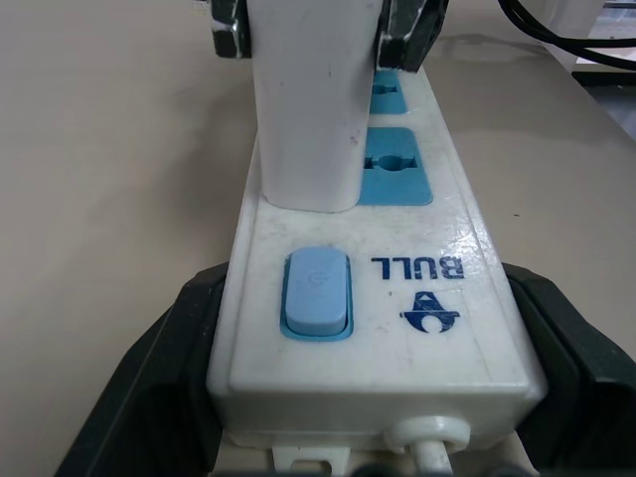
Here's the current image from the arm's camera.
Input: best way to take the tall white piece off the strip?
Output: Grip its sides, pull straight out, don't twist.
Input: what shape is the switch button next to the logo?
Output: It's a rectangle with rounded corners.
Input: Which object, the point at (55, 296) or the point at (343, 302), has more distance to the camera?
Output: the point at (55, 296)
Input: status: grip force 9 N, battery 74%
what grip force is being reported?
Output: 9 N
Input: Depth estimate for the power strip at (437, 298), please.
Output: roughly 7.3 centimetres
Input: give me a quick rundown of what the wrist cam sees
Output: A white BULL power strip with blue sockets and a light blue switch lies on a plain pale surface. A tall white piece stands on the strip between the dark gripper tips at the top of the view. Some black cables run along the upper right.
